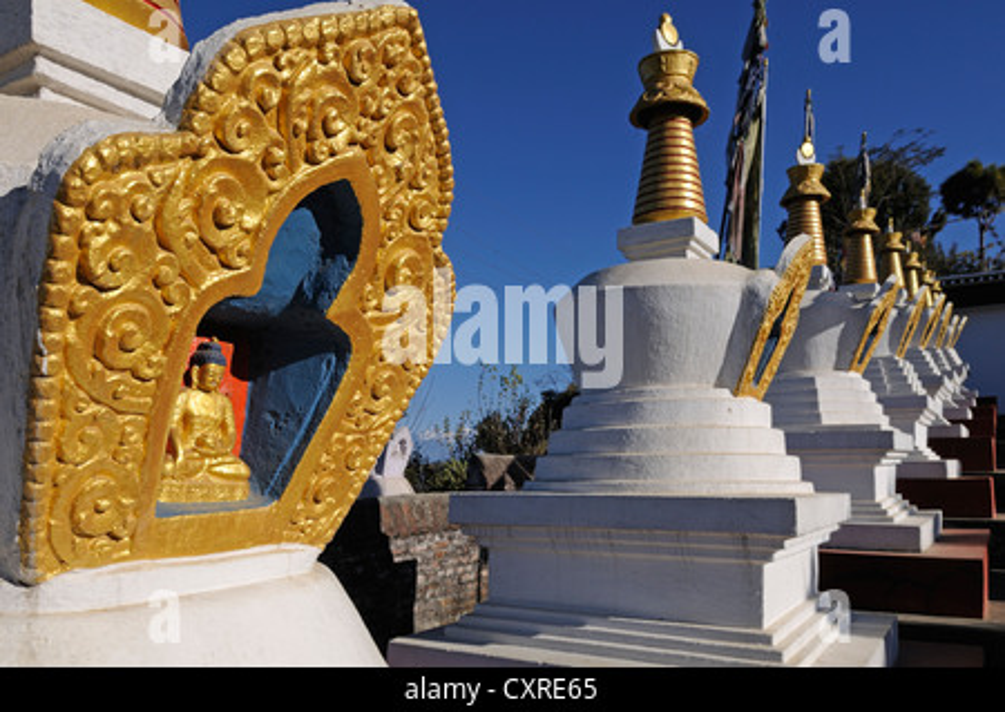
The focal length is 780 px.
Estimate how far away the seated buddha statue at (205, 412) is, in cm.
161.7
